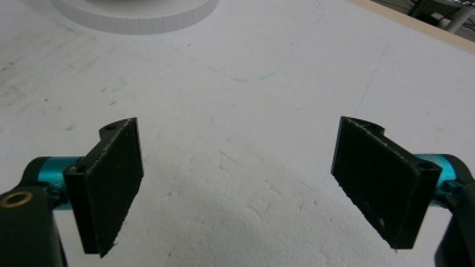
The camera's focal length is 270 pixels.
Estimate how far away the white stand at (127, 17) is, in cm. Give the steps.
True size ~ 11.8 cm
Edges: (69, 17), (203, 17)
Apparent size = 203 - 69 = 134 px
Distance = focal length * true size / apparent size = 270 * 11.8 / 134 = 23.8 cm
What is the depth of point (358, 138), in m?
0.10
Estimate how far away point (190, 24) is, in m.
0.25
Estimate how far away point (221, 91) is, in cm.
20.6
